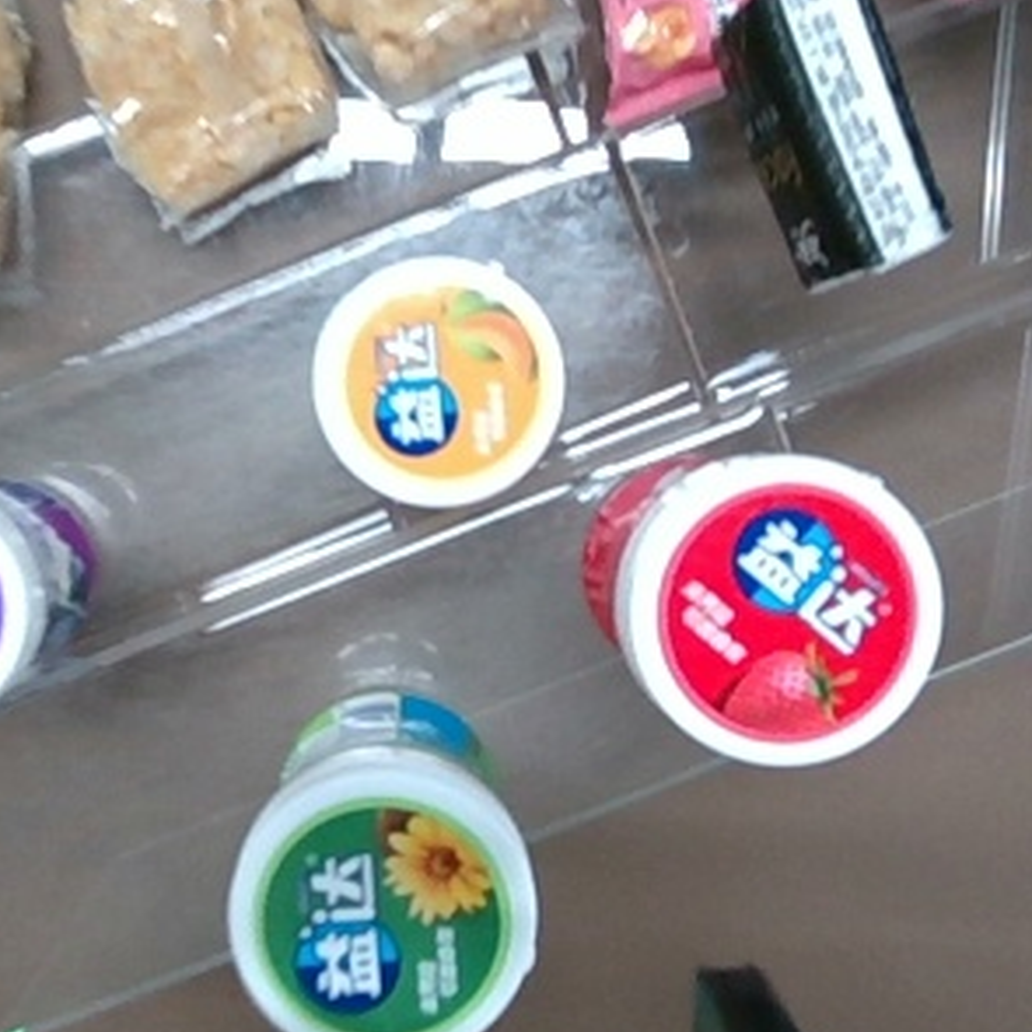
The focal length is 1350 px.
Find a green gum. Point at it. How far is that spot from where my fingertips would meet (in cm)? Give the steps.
Where the fingertips would meet: pixel (312, 983), depth ≈ 15.5 cm
Green gum: pixel (383, 911), depth ≈ 23.7 cm
Forward = object depth - fingertip depth = 23.7 - 15.5 = 8.2 cm
Right of the fingertips ≈ 0.7 cm
Down from the fingertips ≈ 1.5 cm
Total distance = √(forward² + right² + down²) = √(8.2² + 0.7² + 1.5²) = 8.4 cm
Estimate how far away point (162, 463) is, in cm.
46.4
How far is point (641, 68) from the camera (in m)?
0.397
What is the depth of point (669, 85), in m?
0.404
